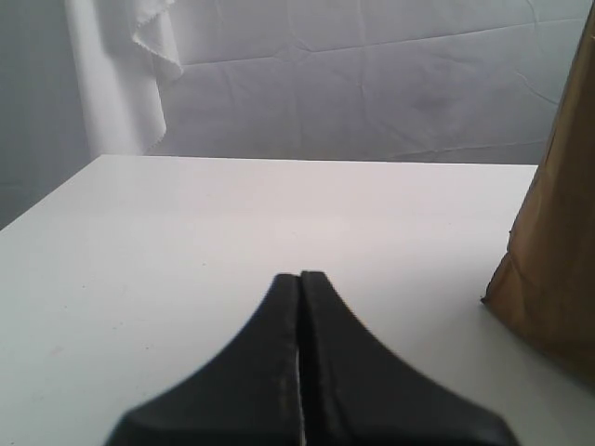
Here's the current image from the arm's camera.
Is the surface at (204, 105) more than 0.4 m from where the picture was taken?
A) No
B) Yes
B

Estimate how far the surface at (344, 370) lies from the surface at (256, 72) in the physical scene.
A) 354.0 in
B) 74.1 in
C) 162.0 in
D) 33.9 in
D

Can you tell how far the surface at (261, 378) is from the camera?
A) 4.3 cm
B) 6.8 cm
B

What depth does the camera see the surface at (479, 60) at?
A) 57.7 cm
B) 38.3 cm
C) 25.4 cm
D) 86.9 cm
D

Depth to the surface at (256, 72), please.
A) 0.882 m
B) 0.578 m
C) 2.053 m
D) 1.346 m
A

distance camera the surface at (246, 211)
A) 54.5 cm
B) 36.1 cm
A

